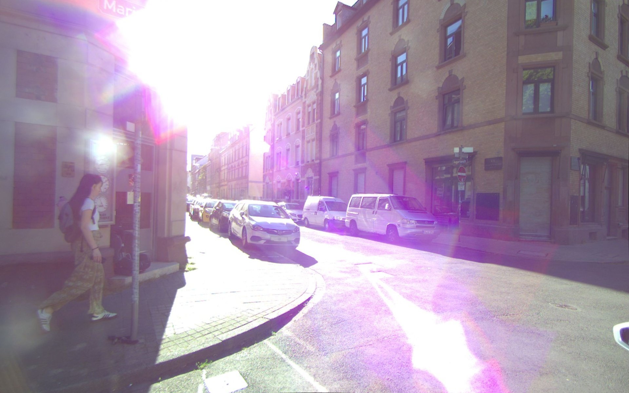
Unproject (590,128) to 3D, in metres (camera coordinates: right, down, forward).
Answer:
(11.56, -2.86, 13.63)

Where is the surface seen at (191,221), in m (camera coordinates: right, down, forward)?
(-7.55, 1.31, 19.45)

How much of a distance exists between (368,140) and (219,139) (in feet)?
206

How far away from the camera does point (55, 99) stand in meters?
4.43

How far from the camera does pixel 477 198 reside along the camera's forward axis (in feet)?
46.0

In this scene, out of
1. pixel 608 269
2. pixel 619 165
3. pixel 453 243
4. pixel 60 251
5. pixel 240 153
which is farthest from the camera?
pixel 240 153

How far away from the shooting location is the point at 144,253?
6.31 m

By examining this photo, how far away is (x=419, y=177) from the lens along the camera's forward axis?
17243 mm

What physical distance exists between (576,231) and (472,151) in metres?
4.96

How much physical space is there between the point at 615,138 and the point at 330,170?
666 inches

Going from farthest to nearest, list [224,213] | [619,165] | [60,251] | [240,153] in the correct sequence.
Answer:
[240,153] > [619,165] > [224,213] > [60,251]

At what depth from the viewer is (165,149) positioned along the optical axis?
638 centimetres

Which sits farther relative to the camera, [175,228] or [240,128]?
[240,128]

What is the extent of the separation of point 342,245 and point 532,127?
891 cm

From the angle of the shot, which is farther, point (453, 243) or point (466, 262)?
point (453, 243)

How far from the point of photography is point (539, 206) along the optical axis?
12783 millimetres

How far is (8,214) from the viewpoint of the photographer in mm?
4201

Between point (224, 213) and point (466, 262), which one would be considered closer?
point (466, 262)

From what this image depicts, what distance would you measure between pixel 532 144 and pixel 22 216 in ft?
49.6

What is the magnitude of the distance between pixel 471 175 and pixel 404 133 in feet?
16.9

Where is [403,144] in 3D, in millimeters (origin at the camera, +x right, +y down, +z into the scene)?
(4961, -2976, 18458)

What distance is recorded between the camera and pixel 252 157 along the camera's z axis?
52.1 m

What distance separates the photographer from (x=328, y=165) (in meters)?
26.6
